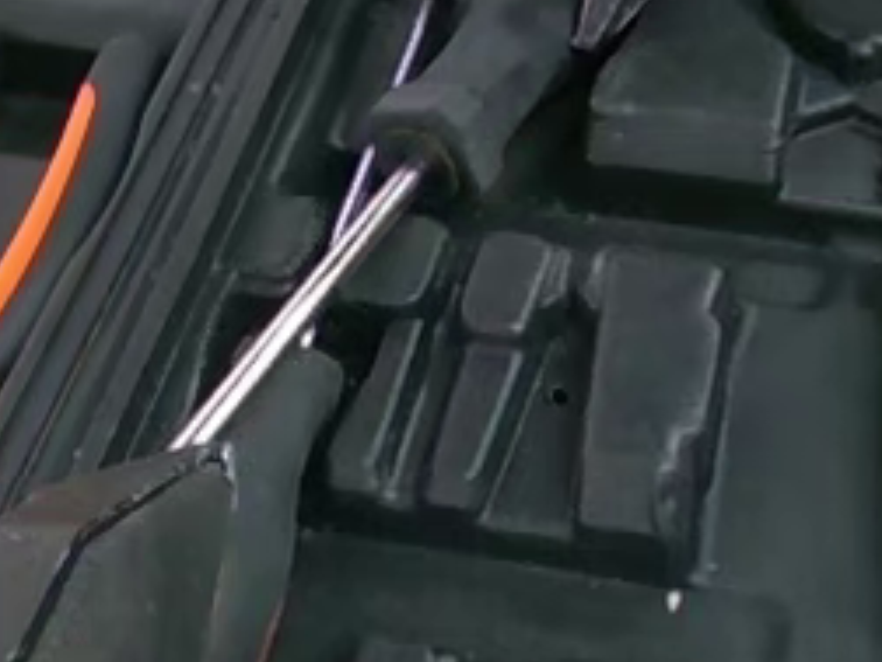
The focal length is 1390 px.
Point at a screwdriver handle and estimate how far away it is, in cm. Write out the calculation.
Position in the image: (456, 120)
Edge pixels: (473, 1), (561, 76)
Size in the image = sqrt((561 - 473)^2 + (76 - 1)^2) = 116 px
Real size: about 2.1 cm
Distance from the camera = focal length * real size / size in the image = 1390 * 2.1 / 116 = 25.2 cm
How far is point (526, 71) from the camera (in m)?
0.242
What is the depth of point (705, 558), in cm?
21.2
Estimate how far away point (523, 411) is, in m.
0.217
